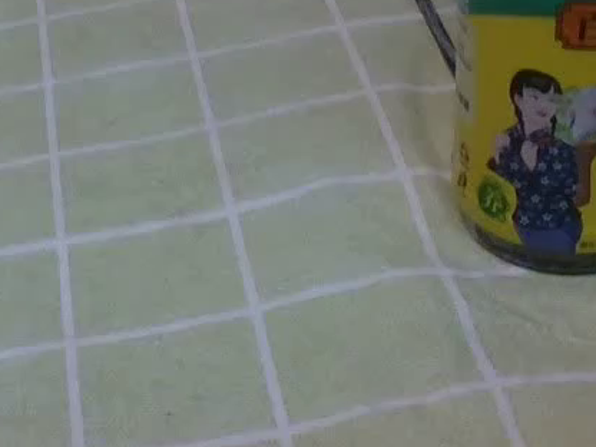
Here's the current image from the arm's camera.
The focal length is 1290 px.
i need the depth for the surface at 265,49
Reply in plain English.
From where the picture was taken, the surface at 265,49 is about 16.4 in away.
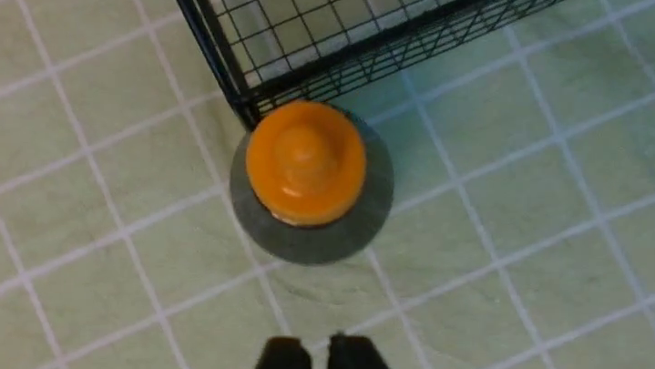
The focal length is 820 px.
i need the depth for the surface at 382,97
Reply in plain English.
From where the picture was taken, the surface at 382,97 is about 14.2 in away.
